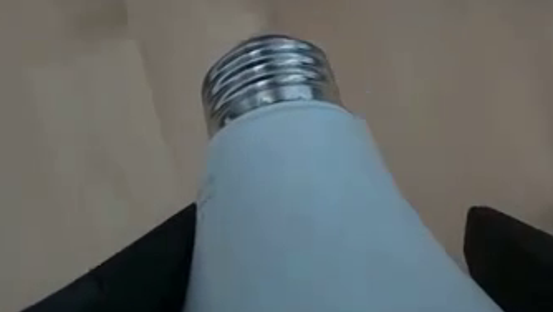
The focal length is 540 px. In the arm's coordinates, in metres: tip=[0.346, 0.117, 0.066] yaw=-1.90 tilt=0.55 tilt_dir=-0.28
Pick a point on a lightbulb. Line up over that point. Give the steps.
Lightbulb: at (320, 261)
Spot straight below the gripper: (340, 220)
Gap right in the image ≈ -0.005 m
Gap up in the image ≈ -0.006 m
Image right, in the arm's axes = (cos(yaw), sin(yaw)) = (cos(-1.90), sin(-1.90)) = (-0.323, -0.946)
Image up, in the arm's axes = (-sin(yaw), cos(yaw)) = (0.946, -0.323)
Move = gap right × image right + gap up × image up = -0.005 × (-0.323, -0.946) + (-0.006) × (0.946, -0.323) = (-0.004, 0.007) m
Goal = tip + move = (0.346, 0.117) + (-0.004, 0.007) = (0.342, 0.124) m
Distance to move = √((-0.004)² + 0.007²) = 0.008 m
Lined up before the move (within 0.02 m)? 0.008 < 0.02, so yes
